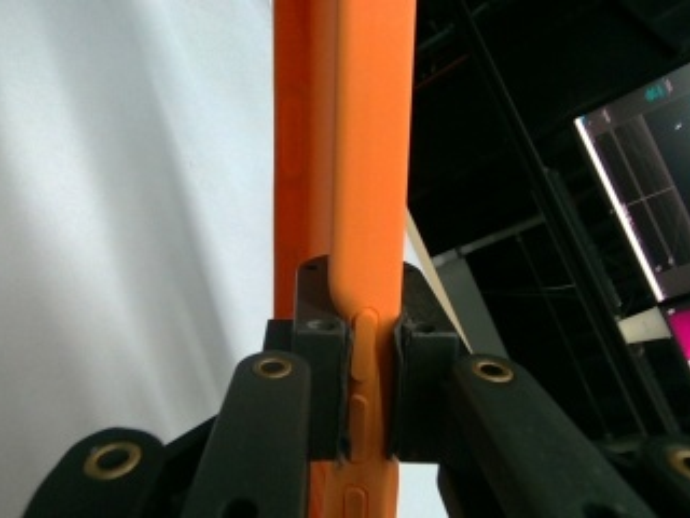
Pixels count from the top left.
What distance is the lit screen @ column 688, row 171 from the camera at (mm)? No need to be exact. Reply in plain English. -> Measured from the camera, the lit screen @ column 688, row 171 is 1276 millimeters away.
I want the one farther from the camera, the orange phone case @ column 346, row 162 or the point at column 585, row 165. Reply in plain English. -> In terms of distance to the camera, between the orange phone case @ column 346, row 162 and the point at column 585, row 165 the larger belongs to the point at column 585, row 165.
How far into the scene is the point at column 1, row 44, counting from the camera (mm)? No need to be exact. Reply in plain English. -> Judging by eye, the point at column 1, row 44 is 158 millimeters from the camera.
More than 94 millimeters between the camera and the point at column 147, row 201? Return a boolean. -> true
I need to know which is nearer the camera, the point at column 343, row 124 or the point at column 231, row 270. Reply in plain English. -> For the point at column 343, row 124 versus the point at column 231, row 270, closer to the camera is the point at column 343, row 124.
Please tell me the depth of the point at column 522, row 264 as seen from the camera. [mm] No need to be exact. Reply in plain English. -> The camera's distance to the point at column 522, row 264 comes out to 1515 millimeters.
